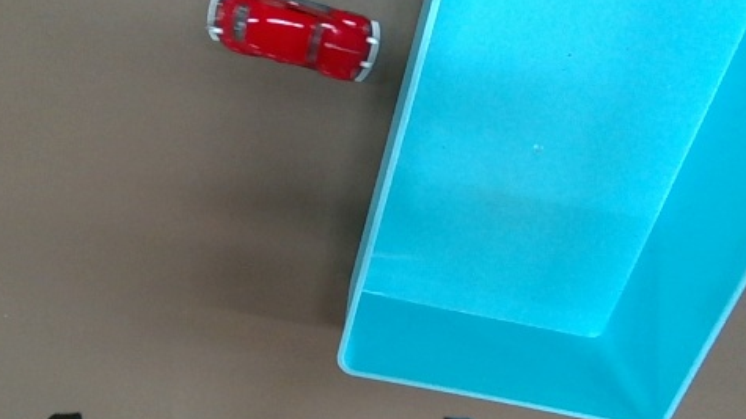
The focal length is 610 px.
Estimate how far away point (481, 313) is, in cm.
51.7
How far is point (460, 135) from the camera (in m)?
0.460
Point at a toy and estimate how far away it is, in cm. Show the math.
Location: (294, 35)
Edges: (209, 9), (376, 53)
Span in the image = √((376 − 209)² + (53 − 9)²) = 173 px
True span ≈ 11.9 cm
Distance = focal length × true span / span in the image = 610 × 11.9 / 173 = 42.0 cm
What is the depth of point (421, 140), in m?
0.464
